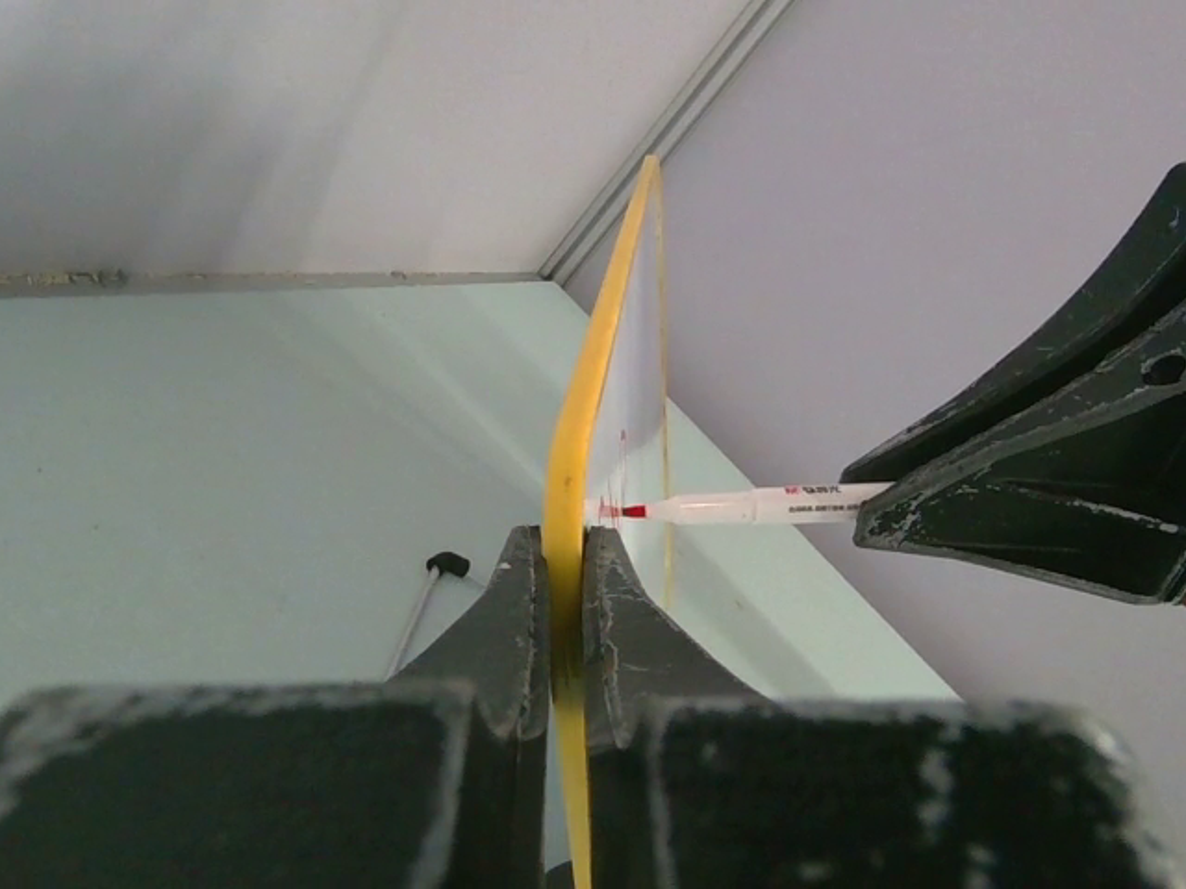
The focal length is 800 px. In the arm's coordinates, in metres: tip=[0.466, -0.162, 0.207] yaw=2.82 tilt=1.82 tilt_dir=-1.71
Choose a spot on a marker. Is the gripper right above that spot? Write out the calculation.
Marker: pixel (799, 504)
Going straight down, the gripper lands: below the image
Gap right in the image: about 0.072 m
Gap up in the image: about 0.063 m
Image right, in the arm's axes = (cos(yaw), sin(yaw)) = (cos(2.82), sin(2.82)) = (-0.949, 0.316)
Image up, in the arm's axes = (-sin(yaw), cos(yaw)) = (-0.316, -0.949)
Move = gap right * image right + gap up * image up = 0.072 * (-0.949, 0.316) + 0.063 * (-0.316, -0.949) = (-0.088, -0.037) m
New position = tip + move = (0.466, -0.162) + (-0.088, -0.037) = (0.378, -0.199) m
Distance to move = sqrt((-0.088)^2 + (-0.037)^2) = 0.095 m
Lined up (within 0.02 m)? 0.095 >= 0.02, so no
